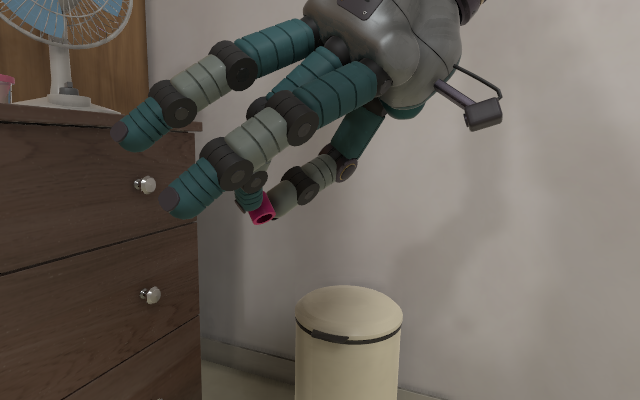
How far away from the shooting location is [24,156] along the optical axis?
1.690 ft

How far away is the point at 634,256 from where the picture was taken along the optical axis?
786 mm

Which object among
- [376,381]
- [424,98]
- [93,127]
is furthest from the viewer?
[376,381]

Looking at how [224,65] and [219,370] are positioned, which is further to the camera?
[219,370]

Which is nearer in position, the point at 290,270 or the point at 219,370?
the point at 290,270

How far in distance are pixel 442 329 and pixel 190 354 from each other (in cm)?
62.8

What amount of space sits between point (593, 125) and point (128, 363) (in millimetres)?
1056

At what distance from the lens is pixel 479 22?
835mm

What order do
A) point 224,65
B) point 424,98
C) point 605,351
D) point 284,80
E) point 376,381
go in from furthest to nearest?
point 605,351, point 376,381, point 424,98, point 284,80, point 224,65

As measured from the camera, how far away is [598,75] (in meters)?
0.768

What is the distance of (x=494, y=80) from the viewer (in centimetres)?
83.9

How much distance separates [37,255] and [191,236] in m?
0.327

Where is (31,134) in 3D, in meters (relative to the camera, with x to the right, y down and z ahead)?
(-0.406, -0.092, 0.521)

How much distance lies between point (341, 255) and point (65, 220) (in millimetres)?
658

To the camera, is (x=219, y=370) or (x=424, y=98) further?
(x=219, y=370)

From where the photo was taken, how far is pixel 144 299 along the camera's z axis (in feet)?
2.402

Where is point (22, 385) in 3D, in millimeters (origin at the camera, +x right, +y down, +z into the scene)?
(-429, 268, 535)

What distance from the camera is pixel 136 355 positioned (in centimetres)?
72.4

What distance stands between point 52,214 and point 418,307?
0.823 m

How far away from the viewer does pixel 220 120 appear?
44.23 inches

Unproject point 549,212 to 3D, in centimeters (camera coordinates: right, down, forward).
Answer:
(51.6, 2.8, 83.3)

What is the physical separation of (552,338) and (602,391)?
0.151m

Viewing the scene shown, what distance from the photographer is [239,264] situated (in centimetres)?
116.7
